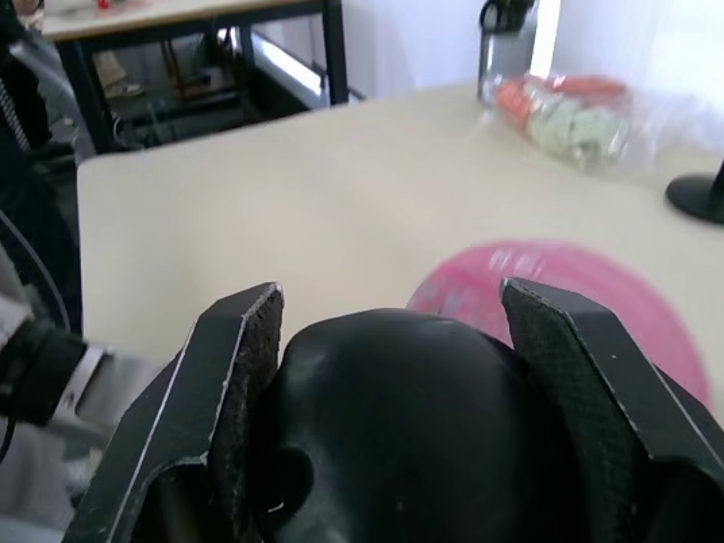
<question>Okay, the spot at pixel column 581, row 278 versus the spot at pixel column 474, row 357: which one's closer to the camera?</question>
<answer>The spot at pixel column 474, row 357 is closest.</answer>
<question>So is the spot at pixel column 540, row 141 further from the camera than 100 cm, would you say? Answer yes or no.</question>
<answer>no</answer>
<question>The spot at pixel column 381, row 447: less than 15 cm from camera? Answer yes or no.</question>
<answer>yes</answer>
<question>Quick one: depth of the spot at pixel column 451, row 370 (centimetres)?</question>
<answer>It's about 7 cm away.</answer>
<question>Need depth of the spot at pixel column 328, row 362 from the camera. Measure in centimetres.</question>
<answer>The depth is 8 cm.</answer>
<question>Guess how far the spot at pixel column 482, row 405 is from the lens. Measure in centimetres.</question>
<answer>7 cm, roughly.</answer>
